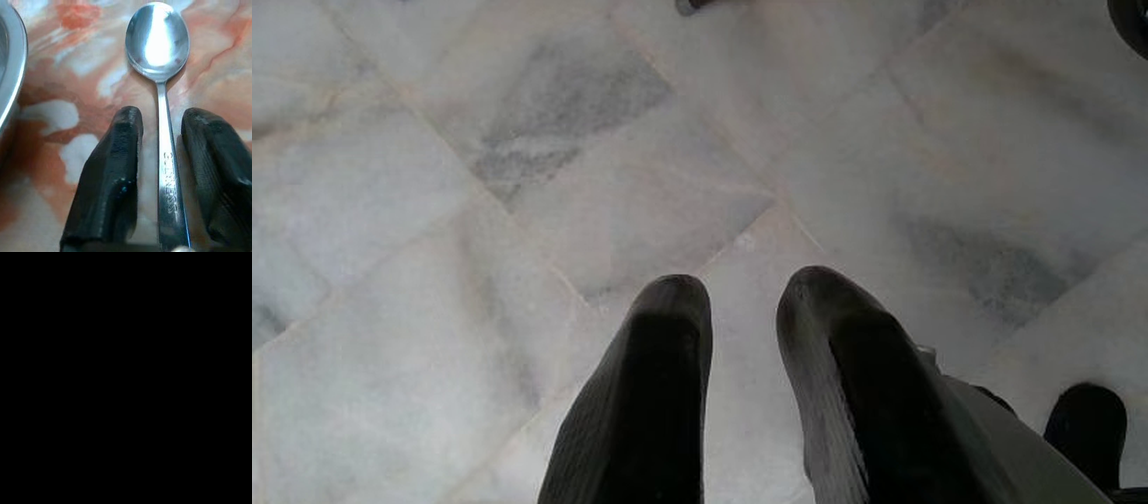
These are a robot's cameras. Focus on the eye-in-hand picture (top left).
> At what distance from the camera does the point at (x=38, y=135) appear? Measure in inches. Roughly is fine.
4 inches or so.
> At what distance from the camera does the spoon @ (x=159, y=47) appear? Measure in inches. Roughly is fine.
5 inches or so.
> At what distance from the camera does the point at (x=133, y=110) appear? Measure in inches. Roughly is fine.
4 inches or so.
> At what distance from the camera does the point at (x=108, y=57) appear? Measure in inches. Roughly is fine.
5 inches or so.
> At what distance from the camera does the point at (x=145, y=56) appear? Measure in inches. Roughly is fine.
5 inches or so.
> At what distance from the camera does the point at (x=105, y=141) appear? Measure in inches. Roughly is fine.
3 inches or so.
